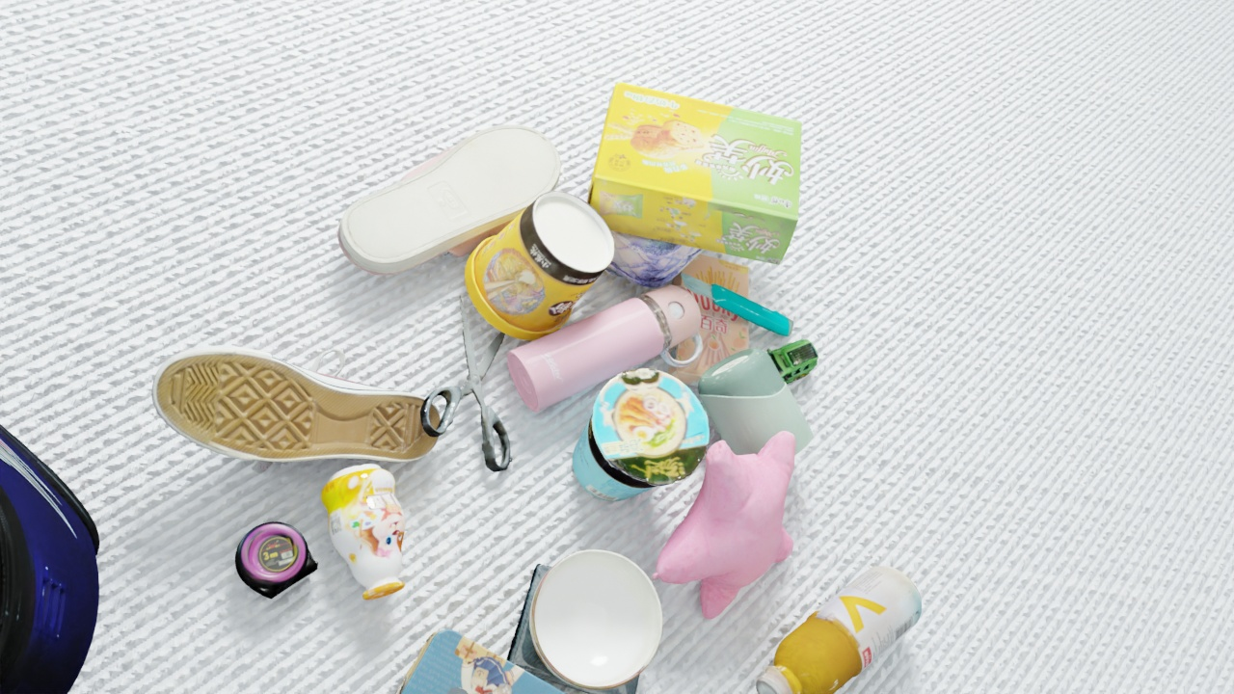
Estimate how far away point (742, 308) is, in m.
0.958
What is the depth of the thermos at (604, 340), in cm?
88.9
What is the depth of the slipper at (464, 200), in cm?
92.1
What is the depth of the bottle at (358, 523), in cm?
75.0
